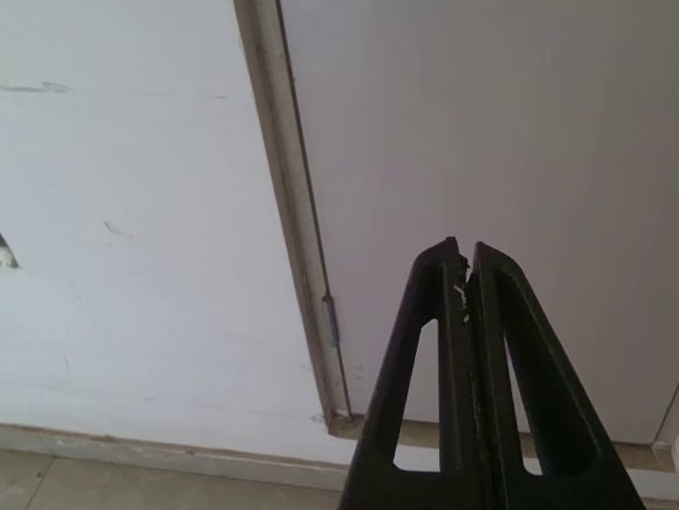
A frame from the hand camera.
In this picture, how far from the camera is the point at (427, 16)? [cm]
68.2 cm.

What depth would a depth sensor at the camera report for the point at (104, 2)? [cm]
72.1 cm.

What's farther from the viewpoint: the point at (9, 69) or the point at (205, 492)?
The point at (205, 492).

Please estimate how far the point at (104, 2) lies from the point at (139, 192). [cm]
24.0 cm.

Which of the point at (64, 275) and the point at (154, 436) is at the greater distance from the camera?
The point at (154, 436).

